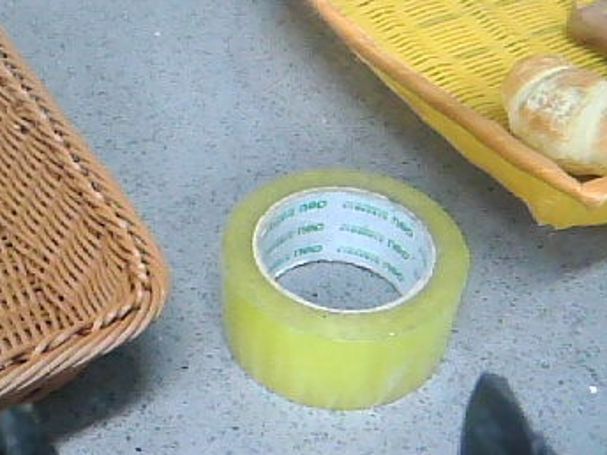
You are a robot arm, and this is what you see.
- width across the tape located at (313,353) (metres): 0.102
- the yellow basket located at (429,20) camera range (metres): 0.603
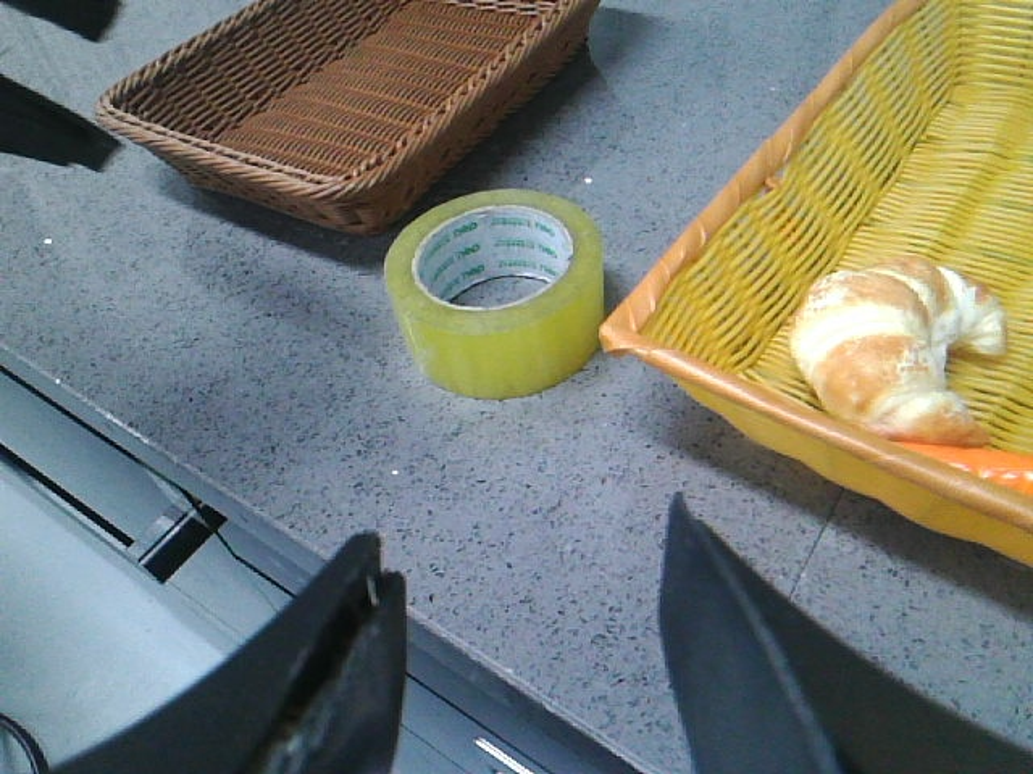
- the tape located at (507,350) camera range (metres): 0.373
